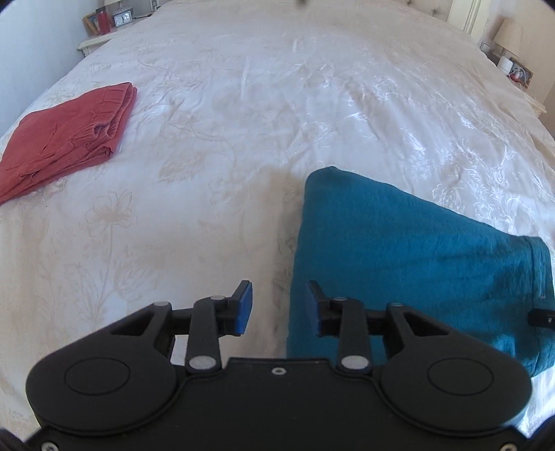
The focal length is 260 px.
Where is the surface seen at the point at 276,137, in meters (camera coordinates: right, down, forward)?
(-0.004, -0.115, 0.317)

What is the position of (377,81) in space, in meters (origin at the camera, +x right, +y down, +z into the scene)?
(0.200, -0.302, 0.447)

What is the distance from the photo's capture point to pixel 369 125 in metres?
0.352

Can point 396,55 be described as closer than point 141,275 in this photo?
No

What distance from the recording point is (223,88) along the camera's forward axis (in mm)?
381

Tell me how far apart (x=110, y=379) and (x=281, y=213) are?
21.9 centimetres

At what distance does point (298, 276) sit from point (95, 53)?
90.2 centimetres

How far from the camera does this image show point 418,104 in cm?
41.6

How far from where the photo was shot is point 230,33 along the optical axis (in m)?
0.548

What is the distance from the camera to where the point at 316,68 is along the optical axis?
1.469 ft

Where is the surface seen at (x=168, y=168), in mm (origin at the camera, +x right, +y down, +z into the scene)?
(-130, -69, 277)

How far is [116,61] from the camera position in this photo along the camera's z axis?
1.509 feet

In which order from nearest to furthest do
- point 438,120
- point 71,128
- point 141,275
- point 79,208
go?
point 141,275
point 79,208
point 71,128
point 438,120

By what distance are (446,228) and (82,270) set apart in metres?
0.359

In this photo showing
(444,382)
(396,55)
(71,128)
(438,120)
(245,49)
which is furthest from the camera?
(396,55)

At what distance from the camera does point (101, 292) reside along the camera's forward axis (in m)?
0.197

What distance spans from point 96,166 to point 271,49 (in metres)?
0.447

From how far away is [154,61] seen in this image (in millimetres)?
447

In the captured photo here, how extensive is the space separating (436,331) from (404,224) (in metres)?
0.143

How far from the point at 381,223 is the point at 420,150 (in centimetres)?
21.2

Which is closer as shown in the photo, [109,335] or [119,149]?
[109,335]

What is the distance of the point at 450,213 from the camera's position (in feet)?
0.717

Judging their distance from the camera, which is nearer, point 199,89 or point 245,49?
point 199,89
